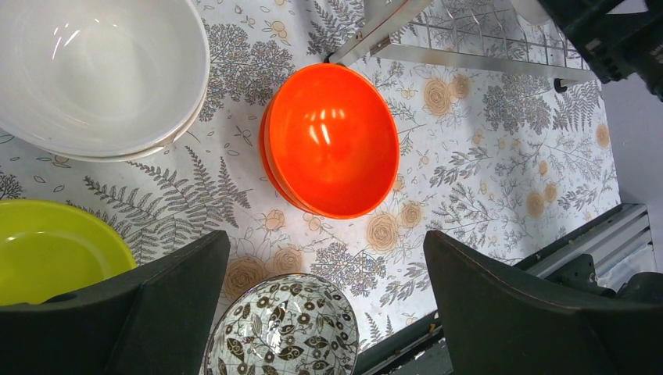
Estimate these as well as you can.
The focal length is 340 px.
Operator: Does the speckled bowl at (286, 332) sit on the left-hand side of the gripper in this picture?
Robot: Yes.
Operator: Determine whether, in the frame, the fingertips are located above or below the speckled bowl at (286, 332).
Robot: Above.
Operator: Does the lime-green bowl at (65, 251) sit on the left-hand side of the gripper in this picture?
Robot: Yes.
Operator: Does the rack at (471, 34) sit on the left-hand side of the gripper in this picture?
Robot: No.
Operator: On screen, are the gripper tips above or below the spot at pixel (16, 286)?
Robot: Above.
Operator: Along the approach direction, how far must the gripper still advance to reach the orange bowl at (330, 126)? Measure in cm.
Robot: 12.7 centimeters.
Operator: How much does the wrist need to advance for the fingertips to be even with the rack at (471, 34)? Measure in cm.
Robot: 33.8 centimeters.
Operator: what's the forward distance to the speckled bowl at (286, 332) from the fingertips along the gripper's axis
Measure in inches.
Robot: 0.5 inches.
